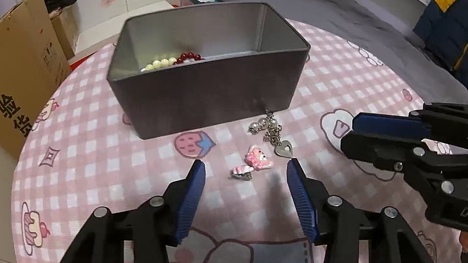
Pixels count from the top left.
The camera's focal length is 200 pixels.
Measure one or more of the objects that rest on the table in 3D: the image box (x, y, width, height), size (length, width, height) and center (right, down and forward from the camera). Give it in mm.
- gray storage box: [107, 2, 203, 137]; [146, 100, 65]; [-24, -62, 163] mm

